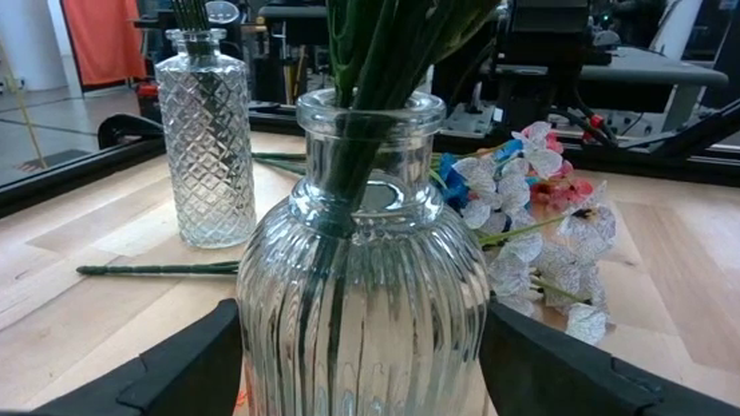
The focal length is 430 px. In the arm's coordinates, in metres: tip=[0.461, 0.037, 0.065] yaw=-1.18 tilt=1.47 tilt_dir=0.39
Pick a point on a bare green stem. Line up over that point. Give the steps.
Bare green stem: pixel (158, 269)
Going straight down, the gripper lands: below the picture
Error right in the picture ≈ -0.108 m
Error up in the picture ≈ 0.140 m
Picture right, in the arm's axes = (cos(yaw), sin(yaw)) = (cos(-1.18), sin(-1.18)) = (0.381, -0.925)
Picture up, in the arm's axes = (-sin(yaw), cos(yaw)) = (0.925, 0.381)
Move = error right × picture right + error up × picture up = -0.108 × (0.381, -0.925) + 0.140 × (0.925, 0.381) = (0.088, 0.153) m
New position = tip + move = (0.461, 0.037) + (0.088, 0.153) = (0.549, 0.190) m
Length of the move = √(0.088² + 0.153²) = 0.177 m
Lined up before the move (within 0.02 m)? 0.177 ≥ 0.02, so no
